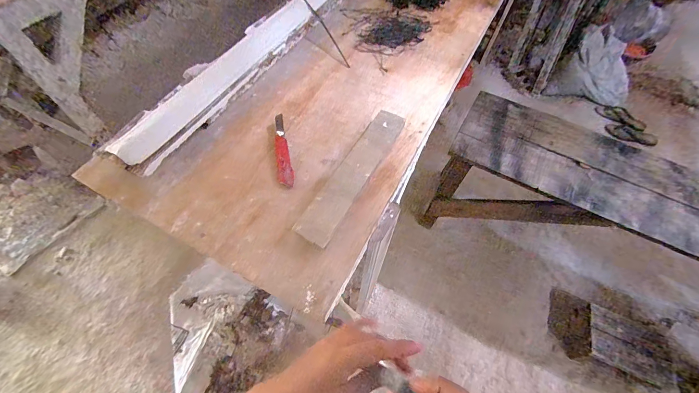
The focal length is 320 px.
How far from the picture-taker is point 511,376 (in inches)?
47.87

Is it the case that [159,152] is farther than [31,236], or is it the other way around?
[31,236]

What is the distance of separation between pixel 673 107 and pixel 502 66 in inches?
43.49

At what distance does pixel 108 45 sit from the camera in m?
2.023

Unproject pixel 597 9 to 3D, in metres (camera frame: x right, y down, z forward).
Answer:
(1.500, -1.133, 1.945)

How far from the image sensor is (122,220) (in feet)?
4.778

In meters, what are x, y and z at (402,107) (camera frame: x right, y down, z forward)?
(0.135, -0.226, 0.815)

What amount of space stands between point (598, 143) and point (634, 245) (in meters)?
0.689

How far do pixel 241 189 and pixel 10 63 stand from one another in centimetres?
124.2

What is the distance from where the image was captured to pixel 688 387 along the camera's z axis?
1.108 meters

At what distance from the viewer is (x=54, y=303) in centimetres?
131.3

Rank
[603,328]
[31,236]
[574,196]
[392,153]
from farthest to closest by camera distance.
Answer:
1. [31,236]
2. [603,328]
3. [574,196]
4. [392,153]

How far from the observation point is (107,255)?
1.399 m

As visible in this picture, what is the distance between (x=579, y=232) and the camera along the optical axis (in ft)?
4.888

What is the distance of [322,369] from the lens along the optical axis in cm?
26.9

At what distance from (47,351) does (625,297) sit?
2.333 meters

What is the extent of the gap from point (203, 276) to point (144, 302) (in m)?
0.243

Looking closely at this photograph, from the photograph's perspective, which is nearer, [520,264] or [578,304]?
[578,304]

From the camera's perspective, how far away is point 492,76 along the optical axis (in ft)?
7.114

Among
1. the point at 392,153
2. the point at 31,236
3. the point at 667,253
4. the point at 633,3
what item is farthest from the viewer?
the point at 633,3

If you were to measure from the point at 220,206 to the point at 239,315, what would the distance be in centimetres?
78.5

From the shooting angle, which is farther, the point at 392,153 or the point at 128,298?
the point at 128,298

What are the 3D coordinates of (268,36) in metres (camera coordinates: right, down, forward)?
(-0.212, -0.422, 0.845)
